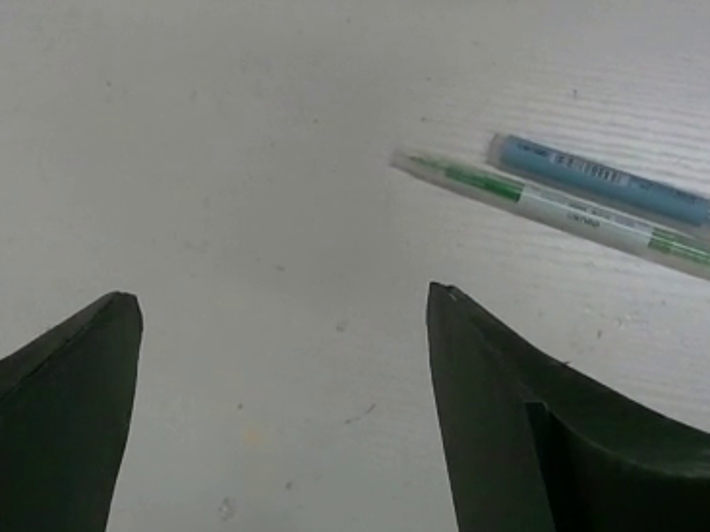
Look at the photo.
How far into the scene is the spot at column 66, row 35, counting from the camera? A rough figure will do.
14 inches
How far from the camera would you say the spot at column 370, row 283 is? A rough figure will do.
12 inches
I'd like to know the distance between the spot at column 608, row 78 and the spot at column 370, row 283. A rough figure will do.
5 inches
